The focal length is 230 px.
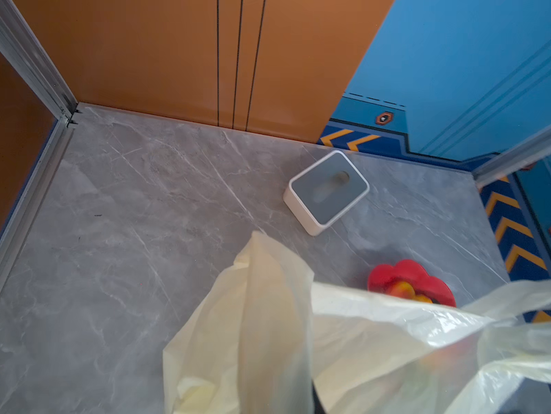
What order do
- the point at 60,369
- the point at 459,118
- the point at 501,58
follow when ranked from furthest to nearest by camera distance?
the point at 459,118 > the point at 501,58 > the point at 60,369

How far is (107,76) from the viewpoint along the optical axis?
1.631 ft

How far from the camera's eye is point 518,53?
0.429 m

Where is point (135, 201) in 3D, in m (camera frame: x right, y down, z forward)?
(-0.285, -0.010, 0.483)

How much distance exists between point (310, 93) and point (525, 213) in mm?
712

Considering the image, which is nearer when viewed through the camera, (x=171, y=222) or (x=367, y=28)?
(x=367, y=28)

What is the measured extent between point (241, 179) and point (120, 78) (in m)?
0.320

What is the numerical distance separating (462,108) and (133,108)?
31.65 inches

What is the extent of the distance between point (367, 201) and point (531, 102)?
42.9 cm

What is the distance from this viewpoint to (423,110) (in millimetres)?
557

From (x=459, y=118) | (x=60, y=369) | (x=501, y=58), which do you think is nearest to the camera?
(x=60, y=369)

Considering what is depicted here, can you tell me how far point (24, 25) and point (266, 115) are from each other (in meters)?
0.452

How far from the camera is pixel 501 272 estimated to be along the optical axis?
0.620m

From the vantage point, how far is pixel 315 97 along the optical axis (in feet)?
1.737

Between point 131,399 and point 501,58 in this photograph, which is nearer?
point 131,399

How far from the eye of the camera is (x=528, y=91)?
0.500 meters

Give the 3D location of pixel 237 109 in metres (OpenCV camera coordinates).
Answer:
(-0.092, -0.223, 0.568)

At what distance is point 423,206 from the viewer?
2.115 feet

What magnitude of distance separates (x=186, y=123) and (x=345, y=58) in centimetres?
38.8

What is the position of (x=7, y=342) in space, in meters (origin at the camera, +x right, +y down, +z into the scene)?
(-0.406, 0.192, 0.367)

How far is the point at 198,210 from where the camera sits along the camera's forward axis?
0.503 metres

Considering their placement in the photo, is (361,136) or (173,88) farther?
(361,136)

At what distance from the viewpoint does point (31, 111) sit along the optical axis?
478 millimetres
